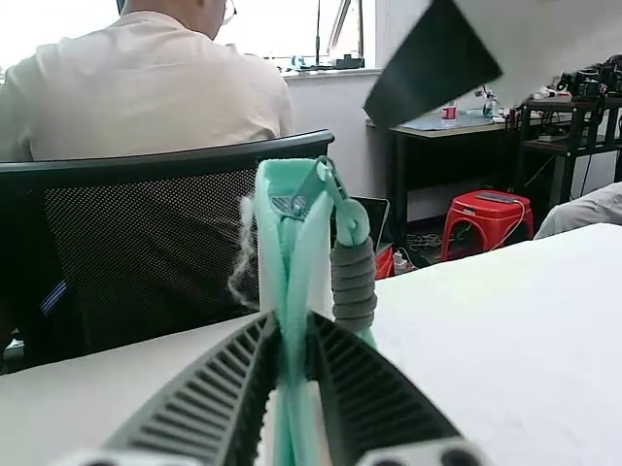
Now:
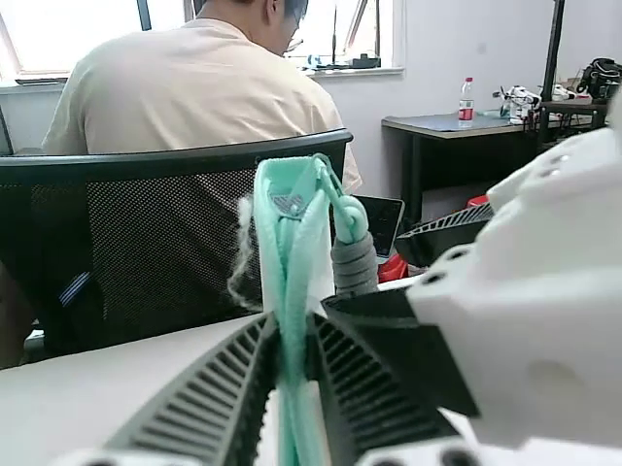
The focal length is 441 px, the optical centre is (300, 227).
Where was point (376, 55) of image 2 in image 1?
[360, 56]
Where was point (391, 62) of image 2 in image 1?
[374, 62]
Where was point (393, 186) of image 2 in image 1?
[377, 186]
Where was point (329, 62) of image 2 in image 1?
[313, 63]
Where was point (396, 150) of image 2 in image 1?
[381, 150]
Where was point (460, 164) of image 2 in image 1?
[444, 163]
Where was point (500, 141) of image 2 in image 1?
[482, 139]
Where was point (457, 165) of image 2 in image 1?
[441, 164]
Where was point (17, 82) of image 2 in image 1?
out of view
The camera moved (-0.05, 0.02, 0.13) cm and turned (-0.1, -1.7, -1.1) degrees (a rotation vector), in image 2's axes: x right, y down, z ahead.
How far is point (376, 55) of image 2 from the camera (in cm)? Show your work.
In image 1: (360, 56)
Lens distortion: small
Without the rotation = (360, 56) rotated by (0.1, 1.7, 1.1) degrees = (377, 56)
Parallax in x = 377 - 376 = 1 px, too small to triangulate
Estimated depth: about 262.4 cm
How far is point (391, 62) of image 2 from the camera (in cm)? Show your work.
In image 1: (374, 62)
Lens distortion: small
Without the rotation = (374, 62) rotated by (0.1, 1.7, 1.1) degrees = (391, 62)
Parallax in x = 391 - 391 = 0 px, too small to triangulate
Estimated depth: about 257.4 cm
